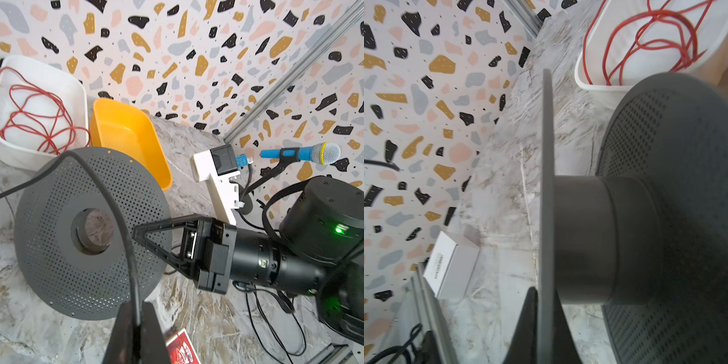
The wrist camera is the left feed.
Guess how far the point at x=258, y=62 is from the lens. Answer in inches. 30.8 inches
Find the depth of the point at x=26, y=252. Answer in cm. 23.6 centimeters
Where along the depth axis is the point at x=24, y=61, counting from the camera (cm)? 42.1 centimeters
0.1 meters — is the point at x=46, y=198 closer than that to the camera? no
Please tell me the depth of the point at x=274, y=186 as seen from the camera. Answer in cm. 90.2 centimeters
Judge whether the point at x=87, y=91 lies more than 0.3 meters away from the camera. yes
